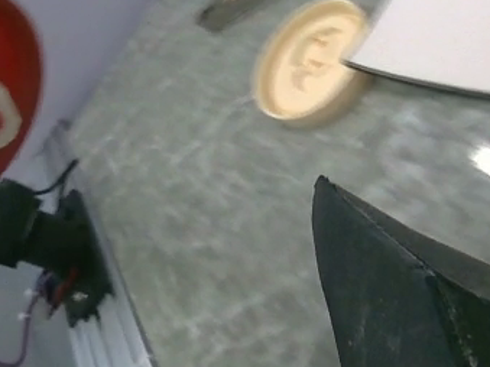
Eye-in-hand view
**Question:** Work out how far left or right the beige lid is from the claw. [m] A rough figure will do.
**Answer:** Right 0.13 meters

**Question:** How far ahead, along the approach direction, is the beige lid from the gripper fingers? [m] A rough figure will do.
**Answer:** Roughly 0.28 meters

